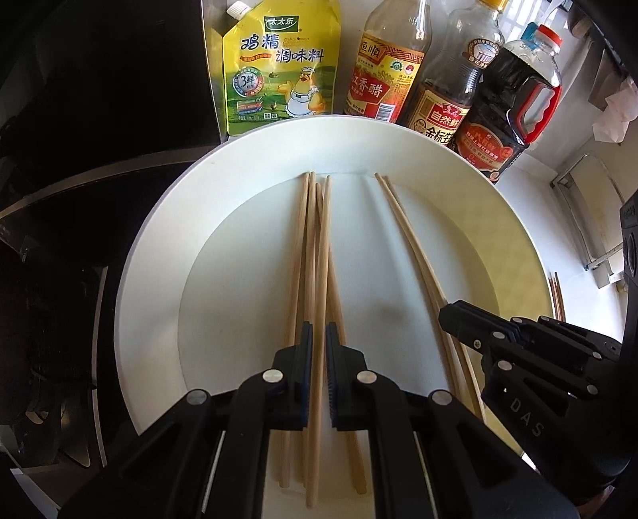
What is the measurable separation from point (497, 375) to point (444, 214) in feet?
0.554

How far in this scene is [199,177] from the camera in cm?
13.1

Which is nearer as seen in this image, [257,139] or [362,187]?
[257,139]

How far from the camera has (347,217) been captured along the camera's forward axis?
18.9 centimetres

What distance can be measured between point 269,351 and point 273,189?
0.124 metres

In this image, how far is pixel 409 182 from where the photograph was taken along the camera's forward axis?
20.2cm

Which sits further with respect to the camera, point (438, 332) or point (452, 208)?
point (452, 208)

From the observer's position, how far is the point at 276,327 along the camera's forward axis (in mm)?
151

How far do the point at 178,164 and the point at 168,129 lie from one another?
4.3 centimetres

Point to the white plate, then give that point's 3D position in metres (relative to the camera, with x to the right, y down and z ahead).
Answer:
[159, 255], at (-0.092, -0.007, 0.120)

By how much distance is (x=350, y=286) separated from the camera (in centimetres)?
16.8

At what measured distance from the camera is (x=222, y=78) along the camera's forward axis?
187 mm

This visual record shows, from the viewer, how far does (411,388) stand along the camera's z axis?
0.475 ft

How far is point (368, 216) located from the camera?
0.191 meters

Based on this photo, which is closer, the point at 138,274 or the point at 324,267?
the point at 138,274

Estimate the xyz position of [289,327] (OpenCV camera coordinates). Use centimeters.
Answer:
(-1.8, 3.7, 14.8)

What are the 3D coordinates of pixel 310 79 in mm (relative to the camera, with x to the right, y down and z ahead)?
(-9, -200, 205)

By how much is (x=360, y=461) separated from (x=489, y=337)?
10.9 centimetres
